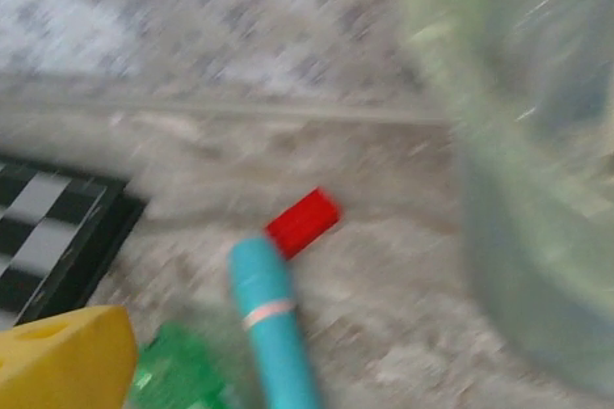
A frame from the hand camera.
If the camera were pointing due north, would the green bottle at column 189, row 408 be west or east of the red toy brick at column 315, row 213?
West
If I tell you to grab whichever is farther right in the image, which do you take, the red toy brick at column 315, row 213 or the green bottle at column 189, row 408?
The red toy brick
If you cropped rows off the top of the photo one at a time, which of the teal pen-like tube or the green bottle at column 189, row 408 would disappear first?
The teal pen-like tube
